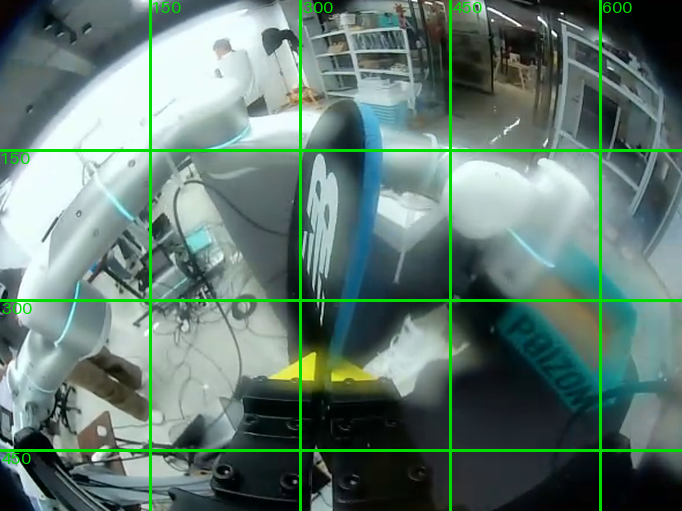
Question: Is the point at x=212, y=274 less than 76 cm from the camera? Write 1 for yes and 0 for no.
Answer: 0

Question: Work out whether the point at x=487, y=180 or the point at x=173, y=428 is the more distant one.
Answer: The point at x=173, y=428.

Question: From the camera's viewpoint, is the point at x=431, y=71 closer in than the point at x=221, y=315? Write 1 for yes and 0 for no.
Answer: 0

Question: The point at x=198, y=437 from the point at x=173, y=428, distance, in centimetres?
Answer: Roughly 42.5 cm.

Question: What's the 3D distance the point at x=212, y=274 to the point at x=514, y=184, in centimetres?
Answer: Roughly 204.8 cm.

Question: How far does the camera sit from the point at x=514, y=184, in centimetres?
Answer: Roughly 23.8 cm.

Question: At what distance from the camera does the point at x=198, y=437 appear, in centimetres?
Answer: Roughly 77.3 cm.

